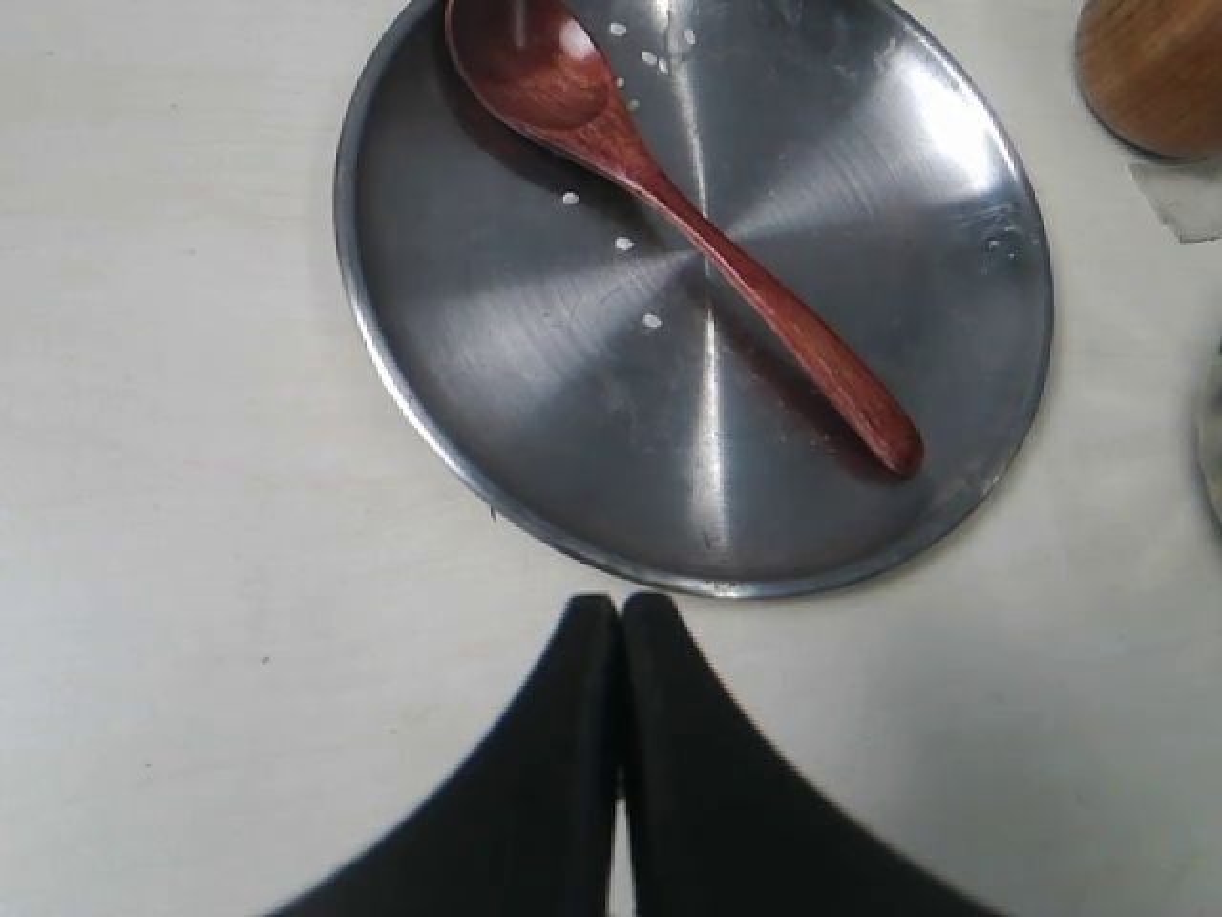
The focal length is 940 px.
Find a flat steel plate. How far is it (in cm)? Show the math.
Pixel: (879, 230)
Endpoints: (350, 298), (1053, 298)
Size in the image = 1053 - 350 = 703 px
Real size ≈ 19.8 cm
Depth = focal length · real size / size in the image = 940 · 19.8 / 703 = 26.5 cm
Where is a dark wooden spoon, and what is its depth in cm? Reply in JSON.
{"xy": [669, 201], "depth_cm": 25.1}
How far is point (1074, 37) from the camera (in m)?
0.325
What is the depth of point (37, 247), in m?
0.224
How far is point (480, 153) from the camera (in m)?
0.254
